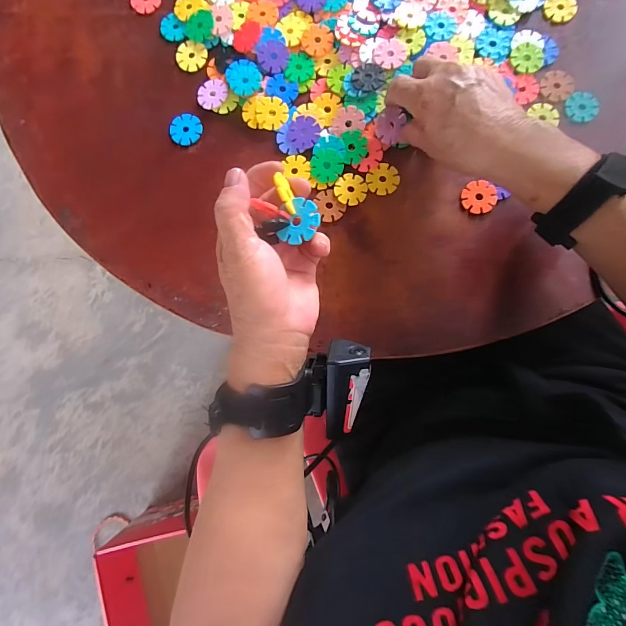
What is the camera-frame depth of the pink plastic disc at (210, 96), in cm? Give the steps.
Opposite edges: (215, 79), (215, 111)
Physical span across the view ≈ 3.3 cm
Span in the image = 111 - 79 = 32 px
Focal length ≈ 350 px
Distance = focal length · physical span / span in the image = 350 · 3.3 / 32 = 36.1 cm
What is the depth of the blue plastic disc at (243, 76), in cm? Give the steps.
Opposite edges: (243, 59), (243, 97)
Physical span across the view ≈ 3.8 cm
Span in the image = 97 - 59 = 38 px
Distance = focal length · physical span / span in the image = 350 · 3.8 / 38 = 35.0 cm
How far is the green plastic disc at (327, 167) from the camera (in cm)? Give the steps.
Opposite edges: (327, 148), (327, 185)
Physical span across the view ≈ 3.5 cm
Span in the image = 185 - 148 = 37 px
Distance = focal length · physical span / span in the image = 350 · 3.5 / 37 = 33.1 cm
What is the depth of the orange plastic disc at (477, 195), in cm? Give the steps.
Opposite edges: (460, 197), (498, 197)
Physical span across the view ≈ 3.6 cm
Span in the image = 498 - 460 = 38 px
Distance = focal length · physical span / span in the image = 350 · 3.6 / 38 = 33.2 cm
